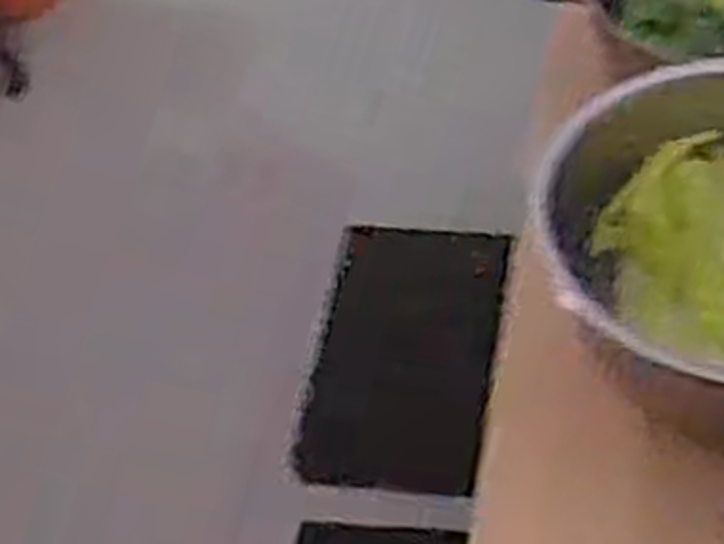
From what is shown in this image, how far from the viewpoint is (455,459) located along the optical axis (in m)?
1.375

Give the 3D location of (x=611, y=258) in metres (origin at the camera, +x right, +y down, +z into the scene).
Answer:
(0.156, -0.008, 0.872)

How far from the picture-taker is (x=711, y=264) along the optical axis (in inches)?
34.75

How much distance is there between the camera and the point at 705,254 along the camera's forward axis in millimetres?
887

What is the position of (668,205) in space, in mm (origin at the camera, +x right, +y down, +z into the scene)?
(199, -43, 903)

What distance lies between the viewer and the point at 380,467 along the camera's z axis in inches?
55.15

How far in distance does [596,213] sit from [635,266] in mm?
47

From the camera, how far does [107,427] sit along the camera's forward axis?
202.1cm

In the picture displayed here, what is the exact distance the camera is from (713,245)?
889 mm

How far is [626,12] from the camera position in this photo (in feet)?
3.680

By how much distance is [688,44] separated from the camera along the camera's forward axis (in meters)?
1.025

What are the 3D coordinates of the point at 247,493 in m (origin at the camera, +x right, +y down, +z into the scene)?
(-0.156, 0.303, 1.932)

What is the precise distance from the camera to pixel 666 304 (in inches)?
34.06
